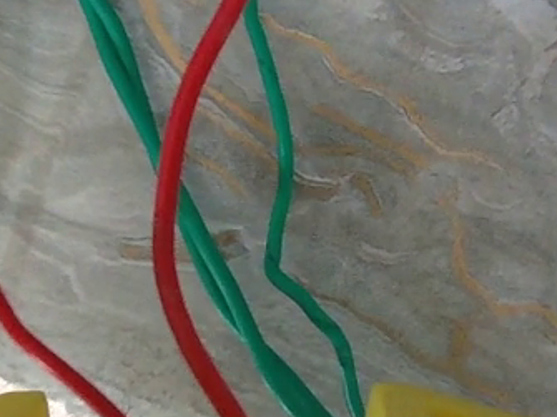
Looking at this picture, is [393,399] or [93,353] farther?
[93,353]

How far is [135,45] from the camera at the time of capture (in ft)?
0.394

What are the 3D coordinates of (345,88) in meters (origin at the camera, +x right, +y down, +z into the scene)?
(0.012, -0.022, 0.119)

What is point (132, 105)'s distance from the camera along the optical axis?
0.393ft

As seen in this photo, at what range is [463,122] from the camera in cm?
11.8

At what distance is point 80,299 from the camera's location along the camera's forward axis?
0.409 feet

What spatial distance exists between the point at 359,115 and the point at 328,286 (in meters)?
0.032

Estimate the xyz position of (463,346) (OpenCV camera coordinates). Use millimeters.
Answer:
(32, 24, 121)

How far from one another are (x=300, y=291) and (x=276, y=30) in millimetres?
48

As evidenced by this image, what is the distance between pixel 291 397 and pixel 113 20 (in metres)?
0.078

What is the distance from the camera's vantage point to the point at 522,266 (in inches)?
4.70

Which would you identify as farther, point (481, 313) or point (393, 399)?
point (481, 313)

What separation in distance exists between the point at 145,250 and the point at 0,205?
1.22 inches

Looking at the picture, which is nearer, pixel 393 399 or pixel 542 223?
pixel 393 399

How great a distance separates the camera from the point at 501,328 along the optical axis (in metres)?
0.120

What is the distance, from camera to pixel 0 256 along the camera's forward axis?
12.5 centimetres

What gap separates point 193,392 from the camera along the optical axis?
12.5 cm

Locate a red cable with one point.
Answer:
(175, 156)
